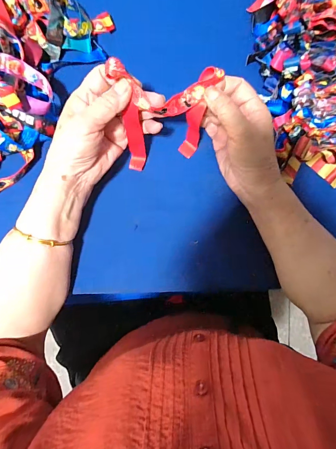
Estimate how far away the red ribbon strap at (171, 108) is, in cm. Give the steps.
Edge pixels: (105, 73), (225, 74)
Actual span ≈ 14.5 cm
Span in pixels = sqrt((225 - 105)^2 + (74 - 73)^2) = 120 px
Focal length ≈ 280 px
Distance from the camera = focal length * actual span / span in pixels = 280 * 14.5 / 120 = 33.8 cm
